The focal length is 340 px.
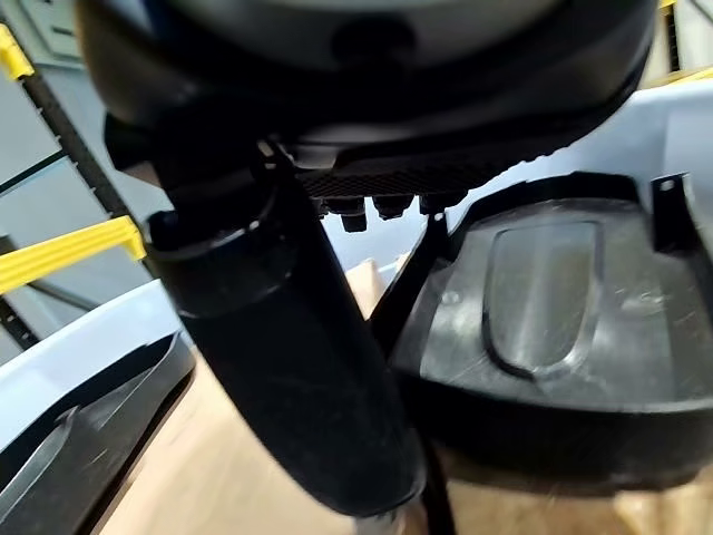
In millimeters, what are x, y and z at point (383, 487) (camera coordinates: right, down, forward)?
(7, 49, 78)

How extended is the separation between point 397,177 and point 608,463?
0.094 meters

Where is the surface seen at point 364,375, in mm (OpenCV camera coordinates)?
(2, 20, 69)

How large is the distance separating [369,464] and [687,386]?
0.404 ft

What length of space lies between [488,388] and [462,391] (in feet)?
0.120

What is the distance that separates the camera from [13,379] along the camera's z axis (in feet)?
0.888

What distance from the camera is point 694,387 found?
117 millimetres

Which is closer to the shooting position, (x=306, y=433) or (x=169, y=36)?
(x=169, y=36)

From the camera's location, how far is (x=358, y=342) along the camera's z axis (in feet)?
0.224

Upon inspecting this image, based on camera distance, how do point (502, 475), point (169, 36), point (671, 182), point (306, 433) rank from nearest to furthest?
point (169, 36), point (306, 433), point (502, 475), point (671, 182)

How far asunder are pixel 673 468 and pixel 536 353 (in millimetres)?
56

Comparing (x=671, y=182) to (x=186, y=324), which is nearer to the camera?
(x=186, y=324)

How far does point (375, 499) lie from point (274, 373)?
0.044 metres

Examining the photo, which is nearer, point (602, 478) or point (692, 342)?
point (602, 478)

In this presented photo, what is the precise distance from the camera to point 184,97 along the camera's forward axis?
0.170 ft

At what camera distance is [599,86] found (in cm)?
5.4

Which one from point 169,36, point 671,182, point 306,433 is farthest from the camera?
point 671,182

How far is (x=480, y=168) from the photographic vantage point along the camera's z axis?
6.9cm

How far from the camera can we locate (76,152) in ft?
2.247

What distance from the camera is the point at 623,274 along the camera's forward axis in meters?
0.145

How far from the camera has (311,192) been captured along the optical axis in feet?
0.243

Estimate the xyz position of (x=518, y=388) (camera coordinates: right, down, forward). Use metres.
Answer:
(0.064, 0.044, 0.132)
